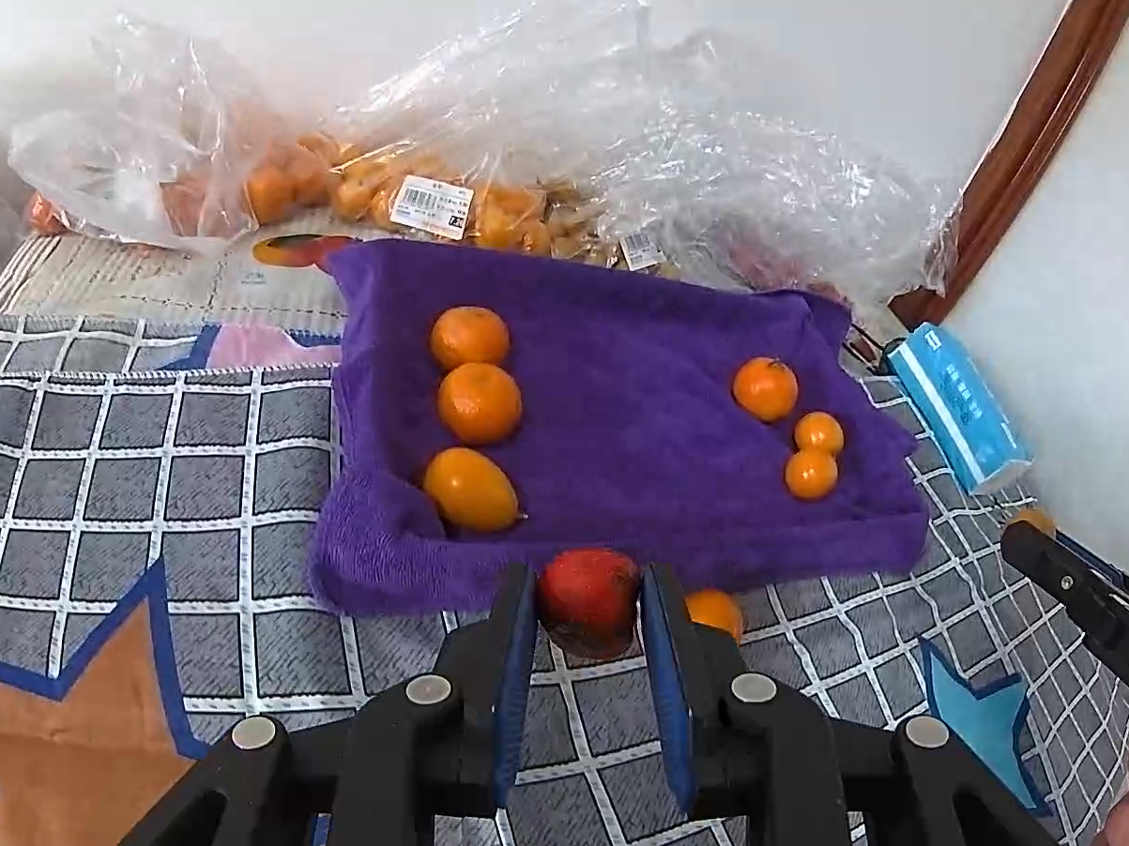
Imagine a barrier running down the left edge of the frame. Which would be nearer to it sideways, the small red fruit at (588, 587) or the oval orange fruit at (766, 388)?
The small red fruit
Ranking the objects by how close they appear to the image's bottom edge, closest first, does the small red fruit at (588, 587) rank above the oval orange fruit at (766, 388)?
Yes
